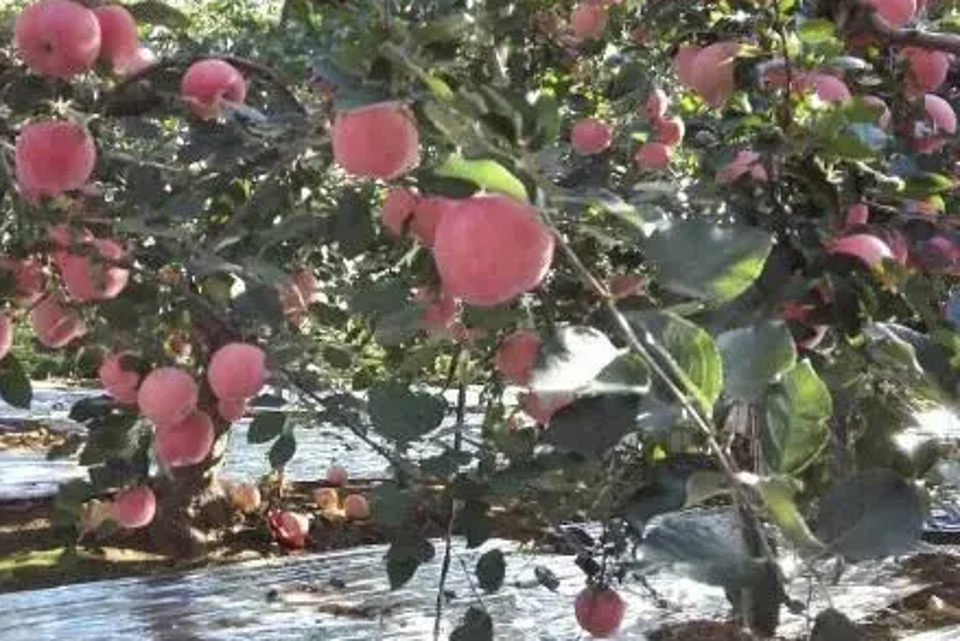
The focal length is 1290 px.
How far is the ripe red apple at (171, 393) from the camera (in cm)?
144.8
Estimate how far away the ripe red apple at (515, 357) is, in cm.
135.7
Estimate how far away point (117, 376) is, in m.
1.612
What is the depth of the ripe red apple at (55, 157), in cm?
125.3
